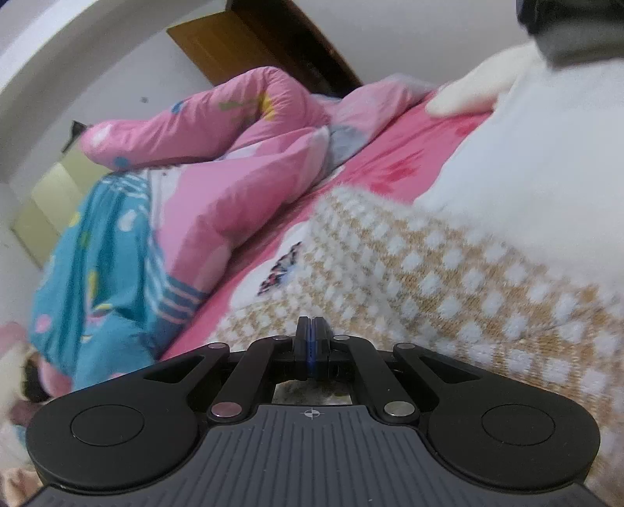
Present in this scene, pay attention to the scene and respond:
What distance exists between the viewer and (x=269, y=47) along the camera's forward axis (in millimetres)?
2062

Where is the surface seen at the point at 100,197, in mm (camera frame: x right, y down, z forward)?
(-588, -167, 631)

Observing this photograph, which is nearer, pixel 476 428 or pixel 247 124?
pixel 476 428

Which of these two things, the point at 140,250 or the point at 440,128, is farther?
the point at 140,250

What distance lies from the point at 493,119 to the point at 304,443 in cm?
28.3

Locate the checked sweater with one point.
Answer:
[449,281]

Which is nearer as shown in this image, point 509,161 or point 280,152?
point 509,161

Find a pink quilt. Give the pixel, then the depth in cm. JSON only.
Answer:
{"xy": [242, 195], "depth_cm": 49.5}

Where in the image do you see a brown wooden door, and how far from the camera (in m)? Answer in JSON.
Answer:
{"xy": [242, 43], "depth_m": 1.950}

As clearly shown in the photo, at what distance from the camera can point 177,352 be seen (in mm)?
426

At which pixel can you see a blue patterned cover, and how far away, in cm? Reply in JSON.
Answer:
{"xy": [101, 273], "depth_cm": 55.4}

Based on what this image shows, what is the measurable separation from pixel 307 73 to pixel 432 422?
2.641 meters

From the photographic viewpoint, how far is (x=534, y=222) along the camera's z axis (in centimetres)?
12.7

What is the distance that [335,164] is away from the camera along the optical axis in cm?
63.5

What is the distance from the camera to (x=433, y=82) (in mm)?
1306

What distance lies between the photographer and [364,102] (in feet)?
2.162

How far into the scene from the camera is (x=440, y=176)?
0.712ft

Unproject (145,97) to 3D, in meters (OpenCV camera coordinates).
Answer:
(-1.398, -1.332, 1.850)

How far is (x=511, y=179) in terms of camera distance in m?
0.153

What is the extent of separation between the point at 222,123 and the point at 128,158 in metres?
0.277

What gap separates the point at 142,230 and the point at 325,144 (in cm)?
44.6
